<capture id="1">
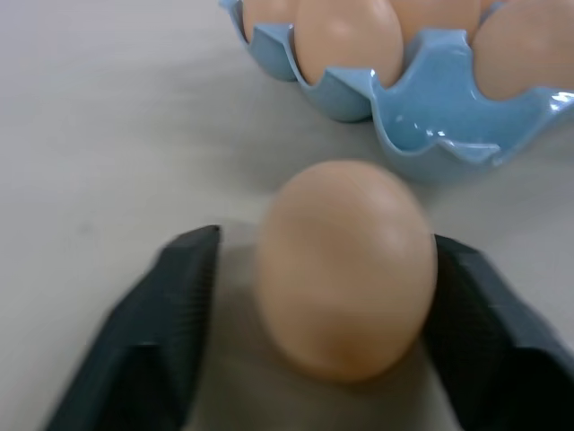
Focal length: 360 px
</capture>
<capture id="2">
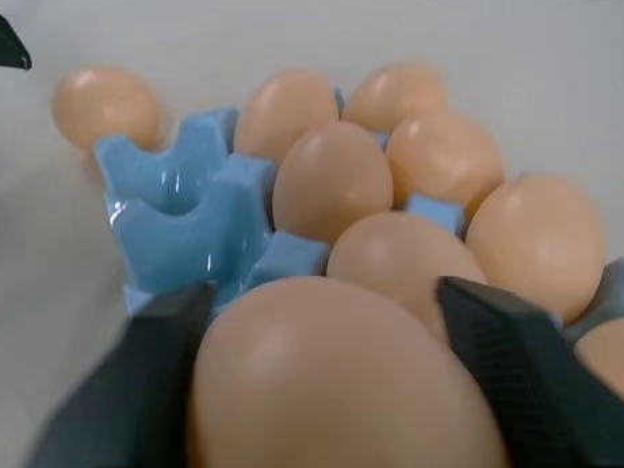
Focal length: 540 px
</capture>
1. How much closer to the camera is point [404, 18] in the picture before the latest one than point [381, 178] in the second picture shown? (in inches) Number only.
1.5
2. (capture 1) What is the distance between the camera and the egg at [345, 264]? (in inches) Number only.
2.7
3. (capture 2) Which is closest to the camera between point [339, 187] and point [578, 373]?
point [578, 373]
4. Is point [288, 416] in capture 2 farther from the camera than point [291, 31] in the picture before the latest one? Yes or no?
No
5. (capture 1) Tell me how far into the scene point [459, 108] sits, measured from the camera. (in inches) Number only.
4.9
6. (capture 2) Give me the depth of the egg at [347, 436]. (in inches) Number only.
2.5
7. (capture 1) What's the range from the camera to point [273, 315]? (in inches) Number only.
3.0
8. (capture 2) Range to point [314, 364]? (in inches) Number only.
2.7
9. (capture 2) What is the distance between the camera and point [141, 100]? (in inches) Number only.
9.5
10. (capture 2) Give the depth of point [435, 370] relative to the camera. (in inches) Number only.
2.8
